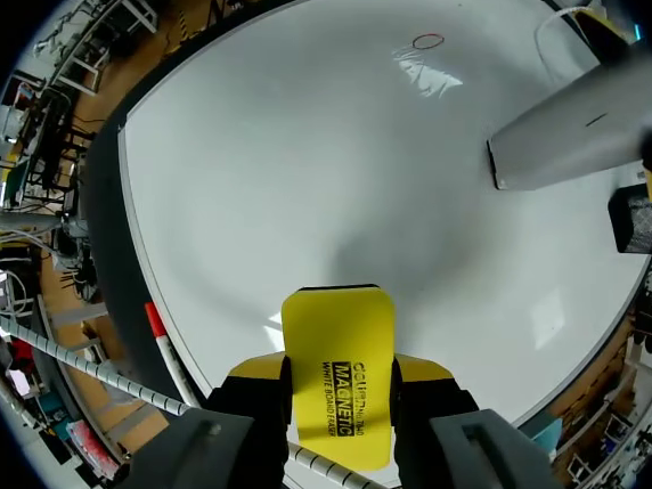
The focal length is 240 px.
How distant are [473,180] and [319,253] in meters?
0.137

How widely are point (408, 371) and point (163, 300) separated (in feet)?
0.757

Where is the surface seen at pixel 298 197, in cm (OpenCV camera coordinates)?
(-2.2, -3.6, 18.2)

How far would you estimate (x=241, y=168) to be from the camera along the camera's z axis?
18.9 cm

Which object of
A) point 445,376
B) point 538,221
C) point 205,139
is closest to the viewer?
point 445,376

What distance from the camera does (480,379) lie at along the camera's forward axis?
0.516 ft

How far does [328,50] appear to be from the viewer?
181 mm

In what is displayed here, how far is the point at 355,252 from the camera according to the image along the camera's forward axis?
17.5 cm

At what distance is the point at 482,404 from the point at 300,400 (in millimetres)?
191

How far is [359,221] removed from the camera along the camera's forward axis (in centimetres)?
17.5

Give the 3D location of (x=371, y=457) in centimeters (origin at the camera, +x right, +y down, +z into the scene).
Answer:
(2.0, 10.6, 8.3)

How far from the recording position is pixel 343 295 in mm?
94

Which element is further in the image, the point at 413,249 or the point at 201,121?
the point at 201,121

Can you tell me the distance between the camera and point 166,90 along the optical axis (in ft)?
0.687

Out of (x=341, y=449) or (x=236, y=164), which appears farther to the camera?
(x=236, y=164)

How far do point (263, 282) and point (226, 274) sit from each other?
35 mm

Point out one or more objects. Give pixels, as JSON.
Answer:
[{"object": "probe", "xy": [580, 132]}]

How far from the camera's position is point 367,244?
174 millimetres
